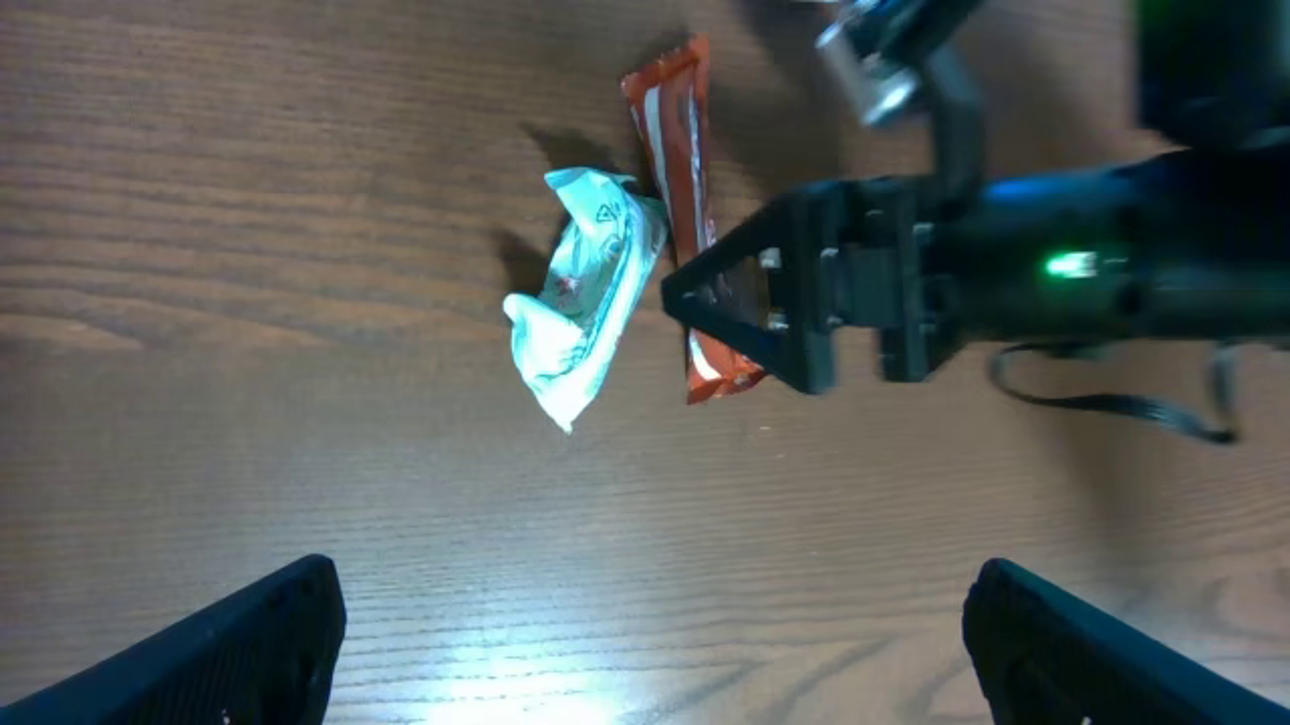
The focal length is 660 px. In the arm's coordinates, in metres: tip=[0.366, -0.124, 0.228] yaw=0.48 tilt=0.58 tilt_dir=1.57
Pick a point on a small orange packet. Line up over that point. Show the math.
Small orange packet: at (666, 89)
Spot straight below the gripper: (506, 455)
Gap right in the image ≈ 0.069 m
Gap up in the image ≈ 0.178 m
Image right, in the arm's axes = (cos(yaw), sin(yaw)) = (cos(0.48), sin(0.48)) = (0.887, 0.462)
Image up, in the arm's axes = (-sin(yaw), cos(yaw)) = (-0.462, 0.887)
Move = gap right × image right + gap up × image up = 0.069 × (0.887, 0.462) + 0.178 × (-0.462, 0.887) = (-0.021, 0.190) m
Goal = tip + move = (0.366, -0.124) + (-0.021, 0.190) = (0.345, 0.066) m
Length of the move = √((-0.021)² + 0.190²) = 0.191 m
Lined up before moving (within 0.02 m)? 0.191 ≥ 0.02, so no
